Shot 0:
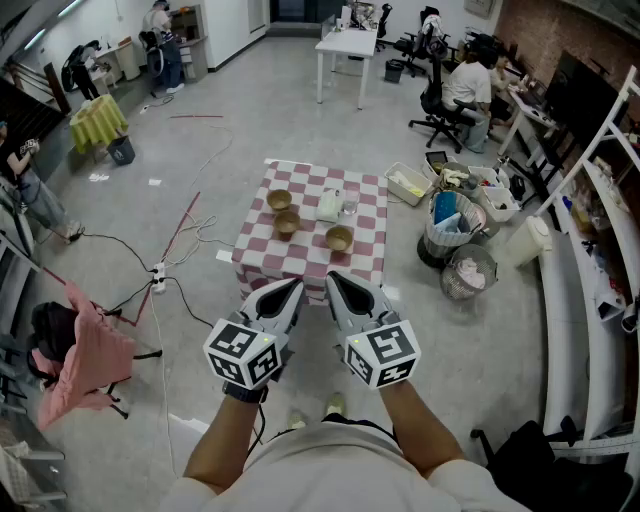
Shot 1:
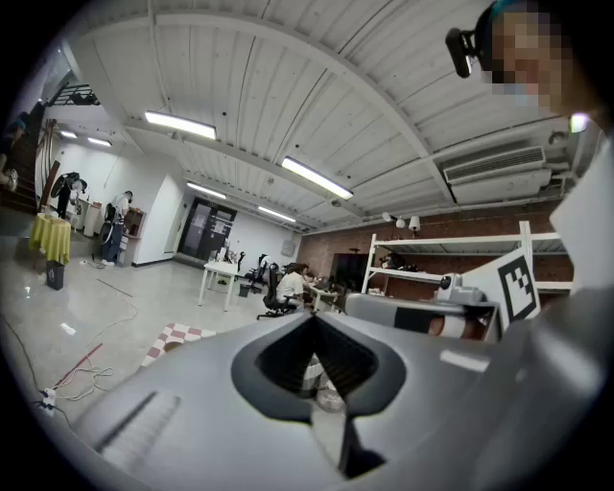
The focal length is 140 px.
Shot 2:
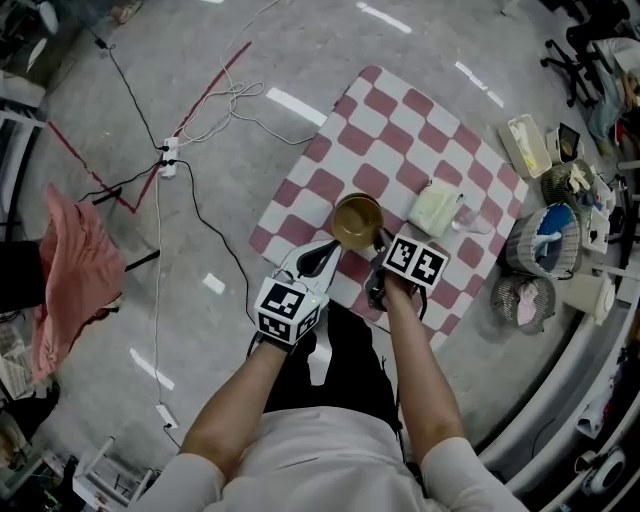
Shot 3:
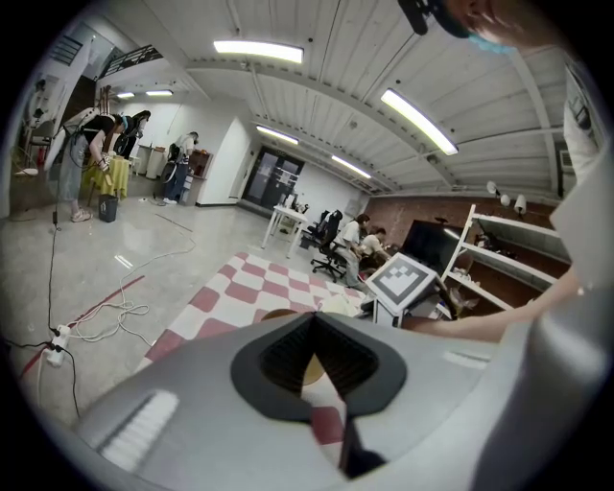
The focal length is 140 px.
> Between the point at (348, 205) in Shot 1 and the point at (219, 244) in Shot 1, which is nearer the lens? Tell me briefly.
The point at (348, 205) in Shot 1, I think.
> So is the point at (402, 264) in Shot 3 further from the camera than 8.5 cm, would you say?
yep
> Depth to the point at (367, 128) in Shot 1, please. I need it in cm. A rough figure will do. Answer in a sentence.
The camera is 134 cm from the point at (367, 128) in Shot 1.
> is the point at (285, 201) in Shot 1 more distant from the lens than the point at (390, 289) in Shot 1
yep
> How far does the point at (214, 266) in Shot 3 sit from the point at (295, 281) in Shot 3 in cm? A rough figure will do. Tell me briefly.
Best guess: 134 cm.
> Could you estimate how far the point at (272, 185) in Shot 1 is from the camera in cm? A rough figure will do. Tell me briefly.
Roughly 338 cm from the viewpoint.
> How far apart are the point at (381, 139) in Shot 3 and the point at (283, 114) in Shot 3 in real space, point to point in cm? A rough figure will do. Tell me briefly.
~236 cm
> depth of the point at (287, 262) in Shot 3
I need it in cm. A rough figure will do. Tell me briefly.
Estimated at 241 cm.
